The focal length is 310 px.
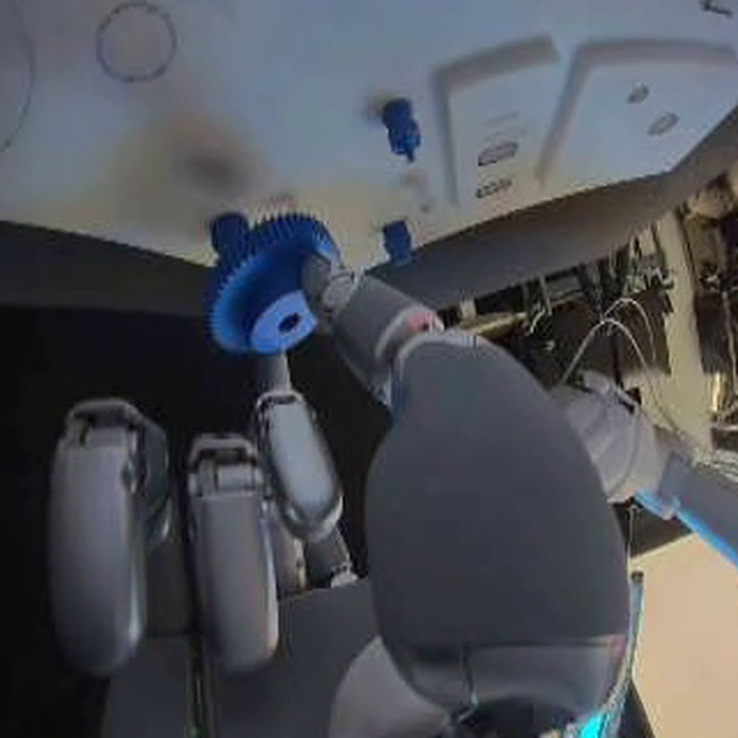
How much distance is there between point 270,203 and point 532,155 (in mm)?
157

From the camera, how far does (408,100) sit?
0.378 ft

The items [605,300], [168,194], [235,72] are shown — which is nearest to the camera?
[235,72]

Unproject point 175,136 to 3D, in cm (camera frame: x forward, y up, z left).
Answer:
(9.1, 7.1, 7.1)

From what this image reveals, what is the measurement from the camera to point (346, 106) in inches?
4.37

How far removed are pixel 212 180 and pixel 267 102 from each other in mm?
43

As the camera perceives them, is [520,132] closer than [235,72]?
No

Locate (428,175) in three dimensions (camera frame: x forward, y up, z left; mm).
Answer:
(175, 94, -36)

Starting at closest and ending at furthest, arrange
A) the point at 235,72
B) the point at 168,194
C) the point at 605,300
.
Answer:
the point at 235,72 → the point at 168,194 → the point at 605,300

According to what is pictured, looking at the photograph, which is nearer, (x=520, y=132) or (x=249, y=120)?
(x=249, y=120)

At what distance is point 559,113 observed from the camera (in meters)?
0.127

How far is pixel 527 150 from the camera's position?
15.8 centimetres

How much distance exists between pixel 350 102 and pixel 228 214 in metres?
0.079

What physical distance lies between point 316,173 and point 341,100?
0.139 feet

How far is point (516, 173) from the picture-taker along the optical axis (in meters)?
0.181

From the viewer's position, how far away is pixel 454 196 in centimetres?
20.5

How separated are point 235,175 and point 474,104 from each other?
0.111 meters

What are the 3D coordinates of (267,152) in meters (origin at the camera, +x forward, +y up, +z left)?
(0.121, 0.077, 0.043)

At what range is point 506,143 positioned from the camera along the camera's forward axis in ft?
0.488

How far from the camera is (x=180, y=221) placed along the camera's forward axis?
0.445ft

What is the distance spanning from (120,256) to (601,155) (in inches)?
12.22

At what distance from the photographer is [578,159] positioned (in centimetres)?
17.1

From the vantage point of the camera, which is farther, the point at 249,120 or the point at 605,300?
the point at 605,300
